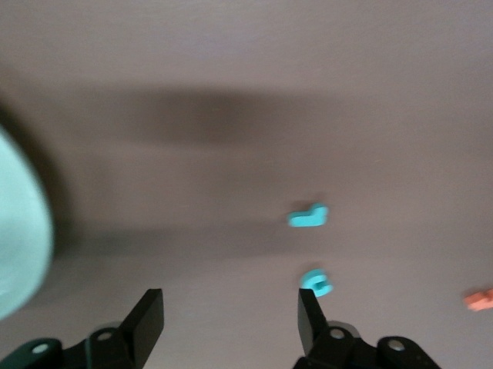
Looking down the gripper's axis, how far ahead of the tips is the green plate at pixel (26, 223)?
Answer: Approx. 3.0 cm
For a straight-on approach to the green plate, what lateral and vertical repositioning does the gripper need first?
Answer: 13.4 cm to the left and 3.7 cm up
